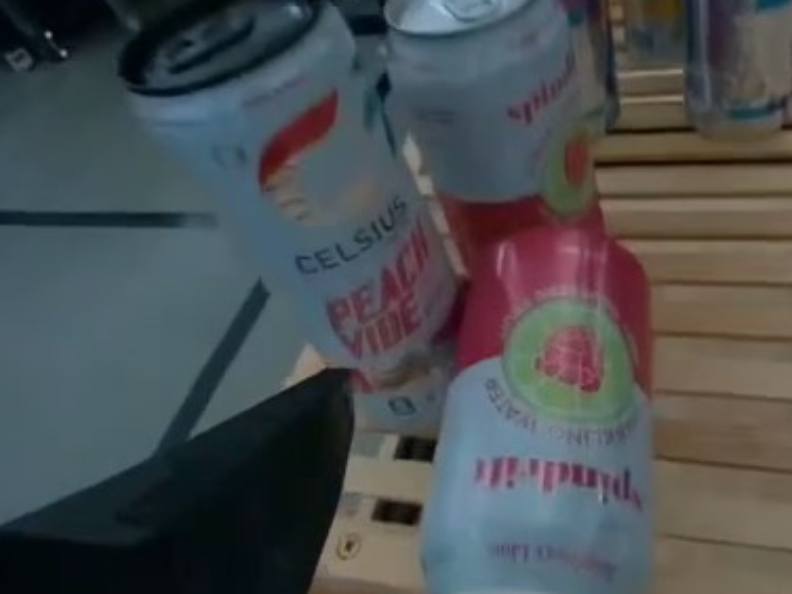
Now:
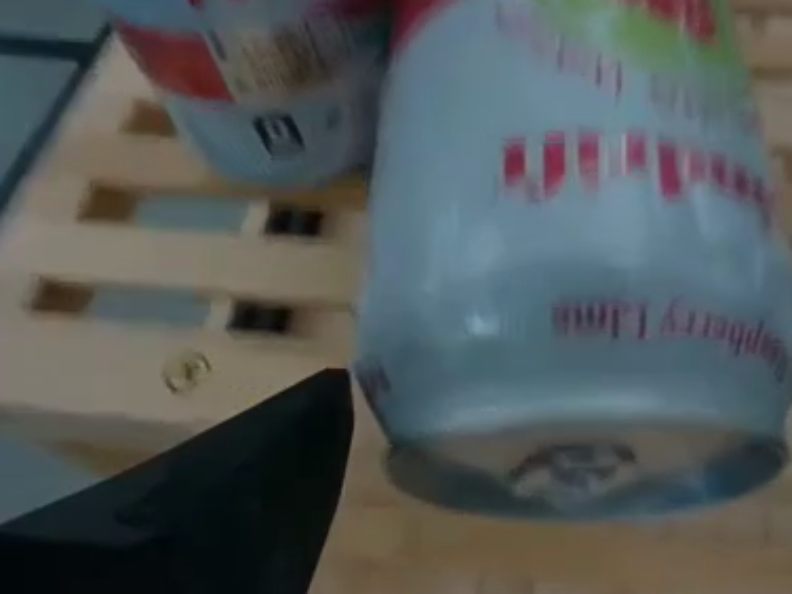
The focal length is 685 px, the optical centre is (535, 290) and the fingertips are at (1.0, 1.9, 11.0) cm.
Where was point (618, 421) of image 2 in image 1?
out of view
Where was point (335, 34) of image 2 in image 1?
[430, 355]
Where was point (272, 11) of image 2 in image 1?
[393, 355]
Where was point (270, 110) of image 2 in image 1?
[395, 396]
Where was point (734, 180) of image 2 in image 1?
[587, 481]
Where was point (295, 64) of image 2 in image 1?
[408, 373]
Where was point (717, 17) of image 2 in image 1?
[609, 374]
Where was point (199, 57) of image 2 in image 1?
[358, 375]
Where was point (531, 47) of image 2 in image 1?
[496, 406]
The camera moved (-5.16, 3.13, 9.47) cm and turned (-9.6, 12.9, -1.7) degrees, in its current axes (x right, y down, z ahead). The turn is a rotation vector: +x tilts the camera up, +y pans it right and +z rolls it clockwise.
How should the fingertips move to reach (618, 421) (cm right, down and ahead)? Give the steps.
Same point in image 1: out of view, so can't triangulate
Depth ≈ 7.9 cm
Right of the camera = (x - centre x) · depth / focal length = (618 - 535) · 7.9 / 685 = 1.0 cm
Down from the camera = (y - centre y) · depth / focal length = (421 - 290) · 7.9 / 685 = 1.5 cm
Offset = (right, down, depth) - fingertips = (1.0, 1.5, 7.9) - (1.0, 1.9, 11.0) = (0.0, -0.4, -3.1) cm
Would closing now pinch that exact spot? maybe
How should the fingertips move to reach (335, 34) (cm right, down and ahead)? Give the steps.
Same point in image 1: (430, 355)
Lens distortion: small
Corrected for the turn = (430, 355) rotated by (9.6, -12.9, 1.7) degrees = (263, 234)
Shift in y = 234 - 34 = 200 px
Pixels from centre = 234 - 290 = -56 px
Depth = (focal length · move down - pixels from centre · move ahead) / shift = (685 · 3.13 - (-56) · 9.47) / 200 = (2144.05 - (-530.32)) / 200 = 2674.37 / 200 = 13.4 cm
Right of the camera = (x - centre x) · depth / focal length = (335 - 535) · 13.4 / 685 = -3.9 cm
Down from the camera = (y - centre y) · depth / focal length = (34 - 290) · 13.4 / 685 = -5.0 cm
Offset = (right, down, depth) - fingertips = (-3.9, -5.0, 13.4) - (1.0, 1.9, 11.0) = (-4.9, -6.9, 2.4) cm
Would closing now pinch that exact spot? no
